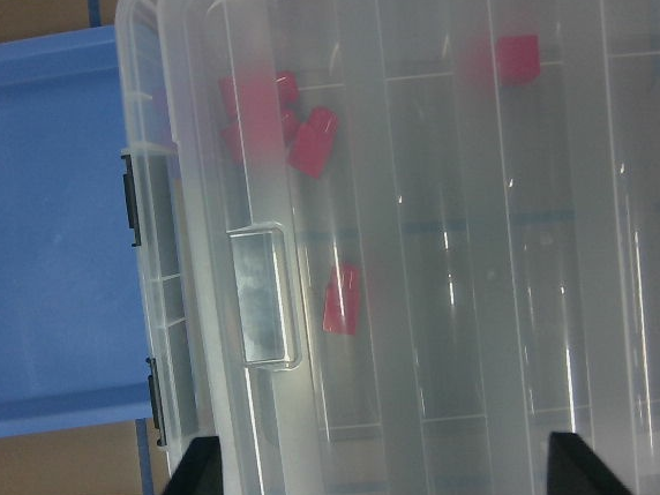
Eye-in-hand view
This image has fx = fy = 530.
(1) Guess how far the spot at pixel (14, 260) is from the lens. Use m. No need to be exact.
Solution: Looks like 0.49 meters.
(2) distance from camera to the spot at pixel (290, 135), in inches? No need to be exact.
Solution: 11 inches.
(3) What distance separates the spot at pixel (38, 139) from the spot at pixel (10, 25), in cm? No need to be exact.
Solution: Somewhere around 10 centimeters.
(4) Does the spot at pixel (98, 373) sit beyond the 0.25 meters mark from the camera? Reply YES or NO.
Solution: YES
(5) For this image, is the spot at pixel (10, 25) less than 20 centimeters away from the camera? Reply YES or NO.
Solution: NO
